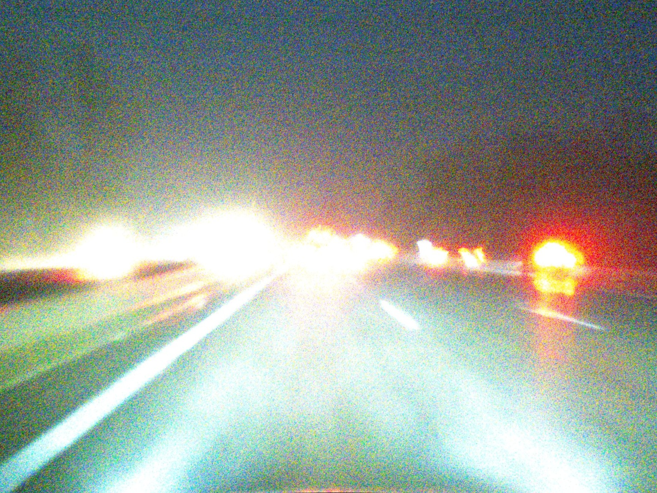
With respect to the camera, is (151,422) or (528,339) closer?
(151,422)

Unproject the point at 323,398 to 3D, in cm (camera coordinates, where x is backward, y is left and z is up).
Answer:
(-690, 5, -150)

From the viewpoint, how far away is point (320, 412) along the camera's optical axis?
6331 mm

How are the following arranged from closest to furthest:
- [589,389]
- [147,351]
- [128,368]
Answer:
1. [589,389]
2. [128,368]
3. [147,351]

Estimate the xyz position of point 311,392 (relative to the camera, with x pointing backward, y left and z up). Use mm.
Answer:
(-6988, 177, -1459)

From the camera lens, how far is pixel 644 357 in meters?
9.59

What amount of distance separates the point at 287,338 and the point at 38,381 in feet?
13.8

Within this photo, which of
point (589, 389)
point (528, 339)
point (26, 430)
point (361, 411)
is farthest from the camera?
point (528, 339)

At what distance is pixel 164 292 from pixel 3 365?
7.51 meters

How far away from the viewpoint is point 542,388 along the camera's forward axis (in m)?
7.44

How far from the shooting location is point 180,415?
6.07 meters

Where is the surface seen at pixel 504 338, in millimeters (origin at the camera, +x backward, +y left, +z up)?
(-11271, -2999, -1498)

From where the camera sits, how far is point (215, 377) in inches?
312

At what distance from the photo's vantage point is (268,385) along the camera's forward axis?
7424 mm

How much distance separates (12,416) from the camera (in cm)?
589

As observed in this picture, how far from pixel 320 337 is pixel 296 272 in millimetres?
20218

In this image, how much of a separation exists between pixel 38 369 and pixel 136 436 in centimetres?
269

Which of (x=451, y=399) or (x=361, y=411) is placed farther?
(x=451, y=399)

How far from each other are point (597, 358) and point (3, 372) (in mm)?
7598

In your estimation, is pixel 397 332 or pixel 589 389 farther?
pixel 397 332

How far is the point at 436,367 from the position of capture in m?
8.39

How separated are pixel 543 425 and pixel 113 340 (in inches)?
266

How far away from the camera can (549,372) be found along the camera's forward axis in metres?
8.34
